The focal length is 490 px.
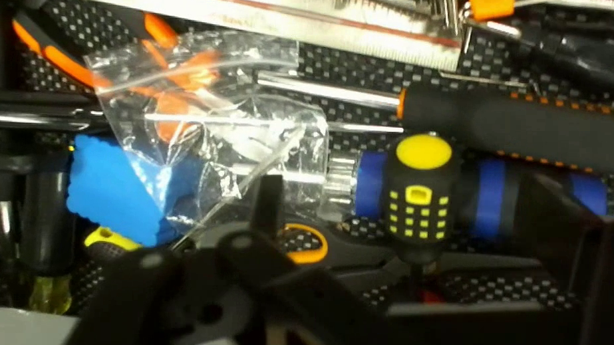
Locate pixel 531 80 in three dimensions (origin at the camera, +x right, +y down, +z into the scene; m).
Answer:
(0.131, -0.054, 0.278)

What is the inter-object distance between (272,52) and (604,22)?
0.619 ft

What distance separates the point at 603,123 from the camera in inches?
9.80

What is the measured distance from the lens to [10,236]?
0.357 metres

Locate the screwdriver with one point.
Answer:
(420, 199)

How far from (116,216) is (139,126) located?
2.50 inches

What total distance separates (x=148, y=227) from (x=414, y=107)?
181 millimetres

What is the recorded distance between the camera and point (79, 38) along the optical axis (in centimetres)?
33.4

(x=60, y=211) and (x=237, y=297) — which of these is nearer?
(x=237, y=297)

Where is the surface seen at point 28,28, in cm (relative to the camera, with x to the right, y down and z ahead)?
(-17.9, -9.3, 32.8)

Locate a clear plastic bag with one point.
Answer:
(222, 119)

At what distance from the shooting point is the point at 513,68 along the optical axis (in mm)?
280

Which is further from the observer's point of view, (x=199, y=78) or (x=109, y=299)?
(x=199, y=78)

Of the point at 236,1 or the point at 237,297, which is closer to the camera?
the point at 237,297

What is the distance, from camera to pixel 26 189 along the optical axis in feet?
1.106

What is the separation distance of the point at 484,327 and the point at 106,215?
28.7 centimetres

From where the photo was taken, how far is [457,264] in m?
0.310

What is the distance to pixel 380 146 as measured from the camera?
31.8 centimetres

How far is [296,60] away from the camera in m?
0.304

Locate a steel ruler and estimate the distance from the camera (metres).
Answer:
(228, 2), 0.295 metres
